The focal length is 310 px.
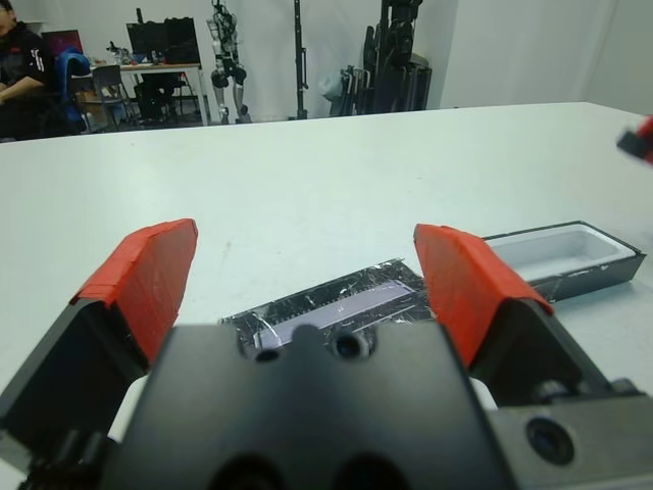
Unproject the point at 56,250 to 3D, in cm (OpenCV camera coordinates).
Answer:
(-20.4, -0.5, 24.8)

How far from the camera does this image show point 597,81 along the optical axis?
1516mm

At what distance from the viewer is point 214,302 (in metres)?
0.195

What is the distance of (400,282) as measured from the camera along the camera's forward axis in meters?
0.181

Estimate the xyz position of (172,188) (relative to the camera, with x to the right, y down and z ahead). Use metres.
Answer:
(-0.148, -0.076, 0.338)

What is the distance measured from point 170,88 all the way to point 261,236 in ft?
7.584

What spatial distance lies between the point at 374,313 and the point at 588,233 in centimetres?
18.3

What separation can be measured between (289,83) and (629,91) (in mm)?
1679

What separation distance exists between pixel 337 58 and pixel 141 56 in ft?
4.087

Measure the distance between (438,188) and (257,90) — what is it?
5.716 ft

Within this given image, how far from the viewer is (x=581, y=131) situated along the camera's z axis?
0.526m

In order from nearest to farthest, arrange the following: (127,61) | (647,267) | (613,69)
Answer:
(647,267), (613,69), (127,61)

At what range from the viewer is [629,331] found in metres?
0.171

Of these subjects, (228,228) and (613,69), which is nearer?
(228,228)

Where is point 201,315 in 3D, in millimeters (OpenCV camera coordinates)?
(-64, 36, 186)

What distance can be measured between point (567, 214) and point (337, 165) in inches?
9.56

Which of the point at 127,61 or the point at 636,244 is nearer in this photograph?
the point at 636,244

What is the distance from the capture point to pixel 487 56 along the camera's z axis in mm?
1563

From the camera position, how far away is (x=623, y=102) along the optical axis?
55.27 inches

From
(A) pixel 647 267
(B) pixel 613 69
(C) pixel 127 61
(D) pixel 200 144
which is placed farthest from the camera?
(C) pixel 127 61

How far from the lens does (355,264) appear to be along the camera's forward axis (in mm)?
224

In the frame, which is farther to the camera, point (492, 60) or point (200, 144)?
point (492, 60)

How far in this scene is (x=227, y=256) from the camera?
234 millimetres
